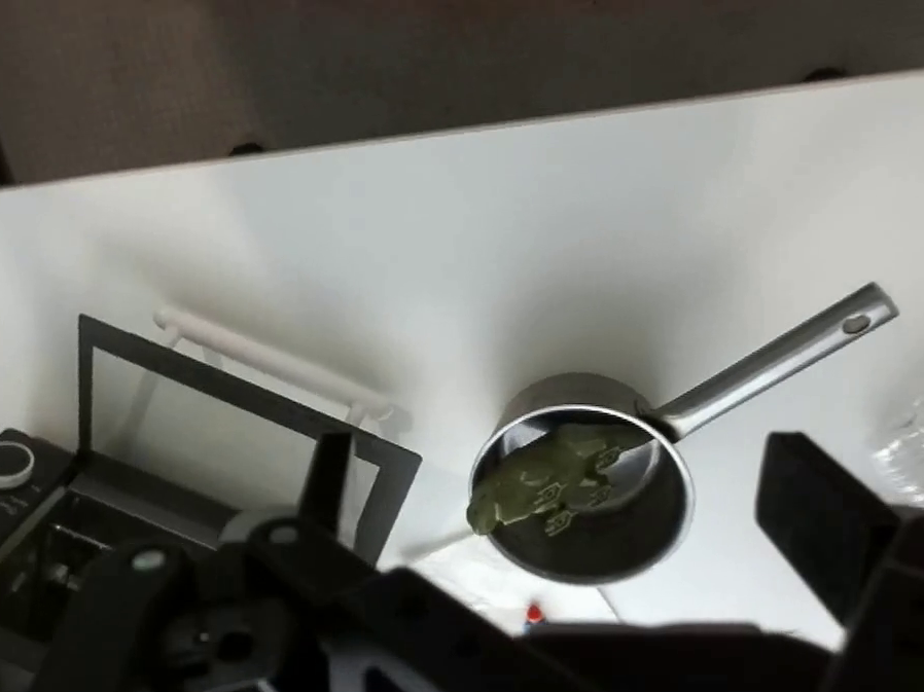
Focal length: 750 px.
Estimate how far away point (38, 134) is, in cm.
146.0
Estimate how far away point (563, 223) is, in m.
0.527
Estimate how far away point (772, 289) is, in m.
0.518
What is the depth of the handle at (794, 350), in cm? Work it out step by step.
True size ≈ 15.0 cm
Opposite edges: (662, 428), (888, 296)
Size in pixels = sqrt((888 - 662)^2 + (428 - 296)^2) = 262 px
Distance from the camera = focal length * true size / size in pixels = 750 * 15.0 / 262 = 42.9 cm
